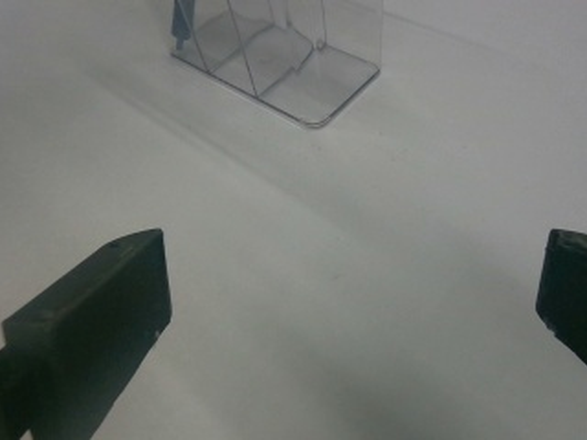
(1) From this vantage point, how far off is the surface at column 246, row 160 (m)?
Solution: 0.20 m or so.
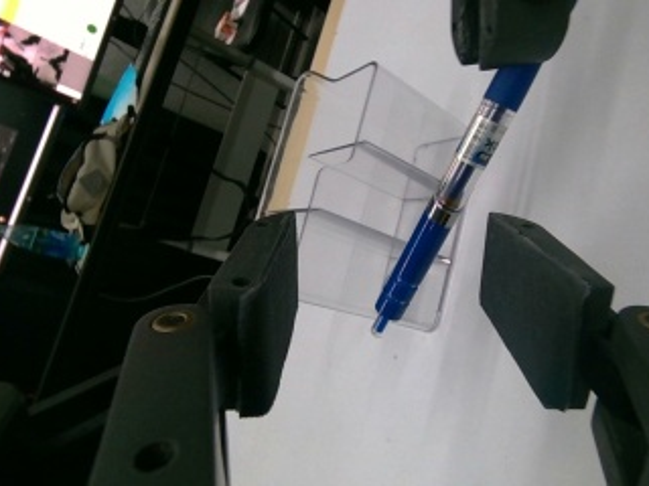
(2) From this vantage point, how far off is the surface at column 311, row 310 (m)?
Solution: 0.37 m or so.
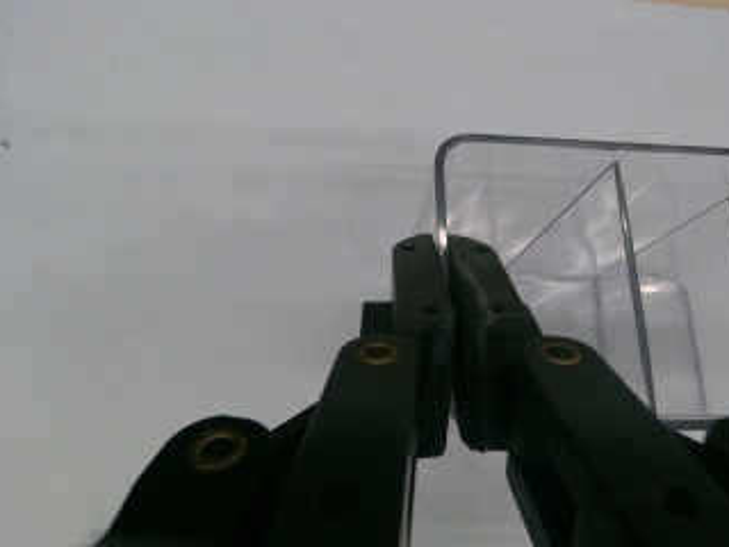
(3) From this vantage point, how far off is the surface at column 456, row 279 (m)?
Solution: 0.10 m or so.
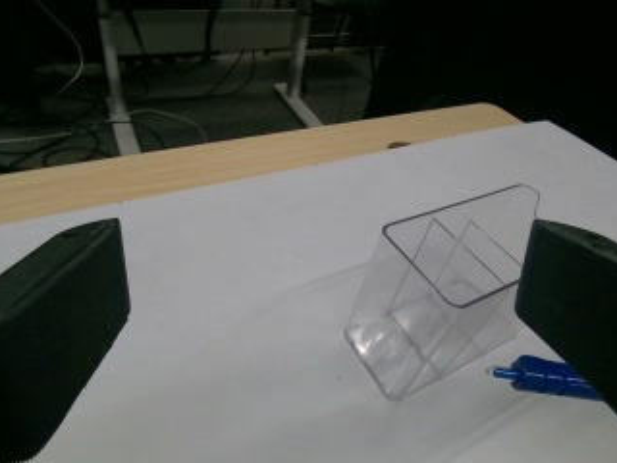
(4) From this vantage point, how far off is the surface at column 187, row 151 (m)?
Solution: 0.47 m or so.
